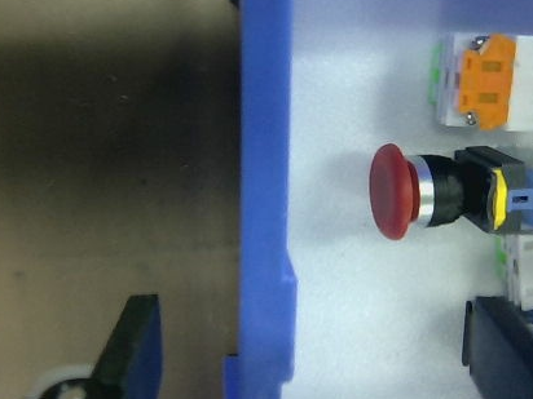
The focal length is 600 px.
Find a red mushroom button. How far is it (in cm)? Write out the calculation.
Position in the image: (395, 193)
Edge pixels: (390, 143), (398, 239)
Span in the image = sqrt((398 - 390)^2 + (239 - 143)^2) = 96 px
Physical span ≈ 4.1 cm
Distance from the camera = focal length * physical span / span in the image = 600 * 4.1 / 96 = 25.6 cm
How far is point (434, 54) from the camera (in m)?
0.275
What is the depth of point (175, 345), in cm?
29.4
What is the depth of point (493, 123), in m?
0.250
